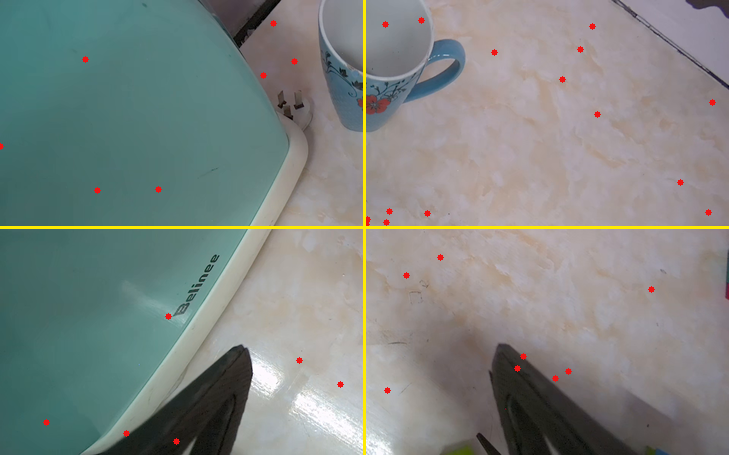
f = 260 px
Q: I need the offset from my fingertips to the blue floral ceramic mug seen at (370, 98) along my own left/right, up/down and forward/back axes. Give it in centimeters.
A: 0.3 centimeters to the right / 7.7 centimeters up / 14.3 centimeters forward
